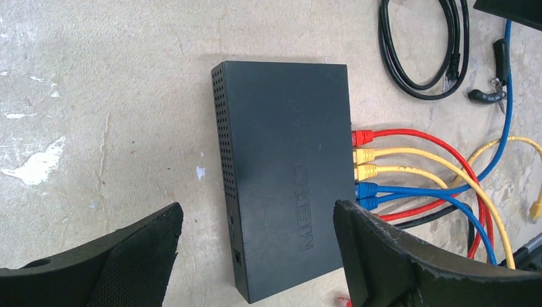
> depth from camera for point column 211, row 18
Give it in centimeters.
19.7 cm
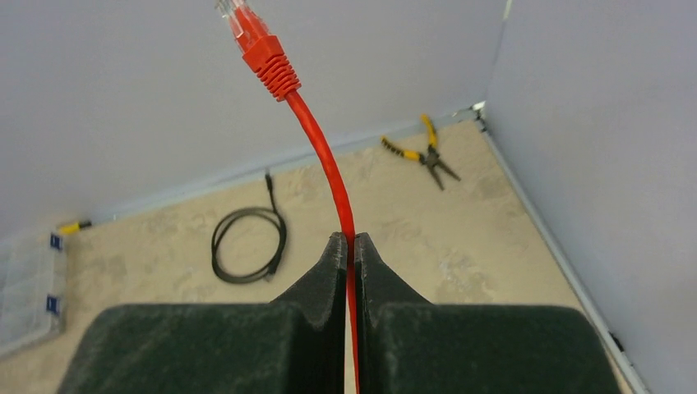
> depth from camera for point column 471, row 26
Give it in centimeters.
52.4 cm
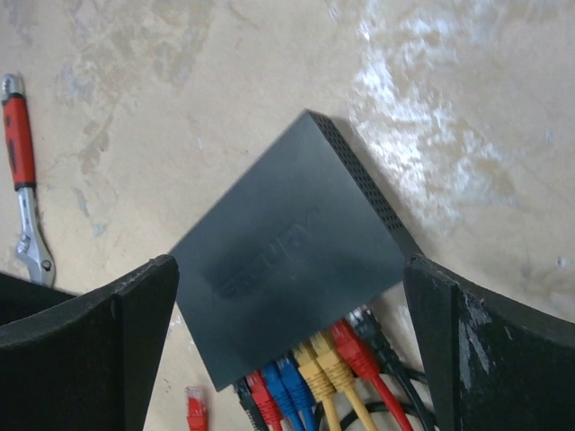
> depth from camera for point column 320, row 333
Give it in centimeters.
21.3 cm
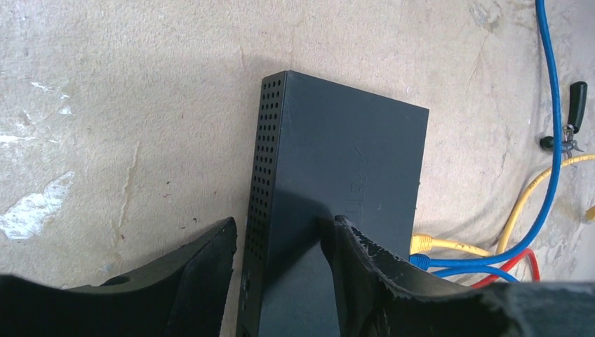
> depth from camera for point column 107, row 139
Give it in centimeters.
11.9 cm
